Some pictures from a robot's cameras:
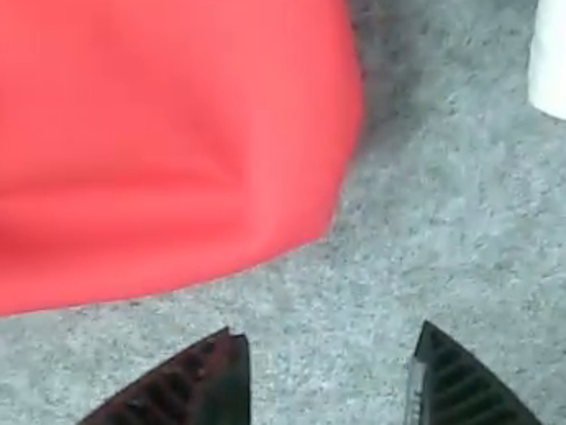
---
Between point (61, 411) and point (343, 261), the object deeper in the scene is point (61, 411).
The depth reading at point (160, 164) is 0.174 m.
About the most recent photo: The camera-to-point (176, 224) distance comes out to 0.174 m.
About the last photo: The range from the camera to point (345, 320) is 0.201 m.
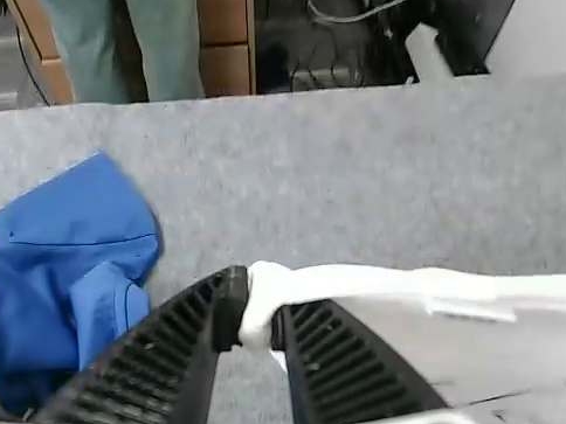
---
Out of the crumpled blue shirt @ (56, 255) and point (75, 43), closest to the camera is the crumpled blue shirt @ (56, 255).
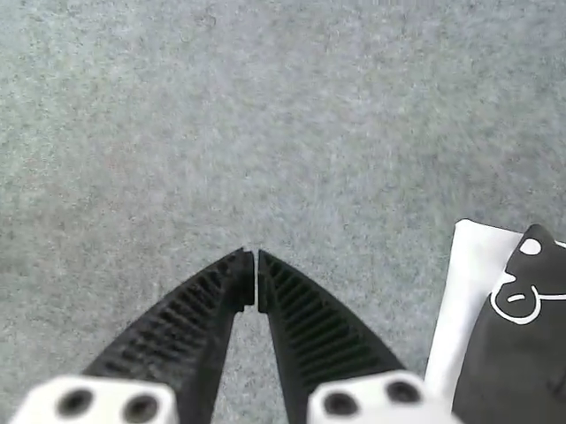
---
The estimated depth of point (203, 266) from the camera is 0.276 m.
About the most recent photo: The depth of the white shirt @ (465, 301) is 0.255 m.
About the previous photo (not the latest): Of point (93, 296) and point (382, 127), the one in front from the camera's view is point (93, 296).
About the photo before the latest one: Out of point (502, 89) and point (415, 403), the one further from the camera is point (502, 89).
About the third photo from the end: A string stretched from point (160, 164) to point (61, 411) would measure 0.096 m.
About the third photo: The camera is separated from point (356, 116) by 0.282 m.
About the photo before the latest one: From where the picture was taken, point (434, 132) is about 0.516 m away.
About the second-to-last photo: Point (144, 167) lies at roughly 0.483 m from the camera.
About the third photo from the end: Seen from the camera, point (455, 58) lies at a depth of 0.163 m.
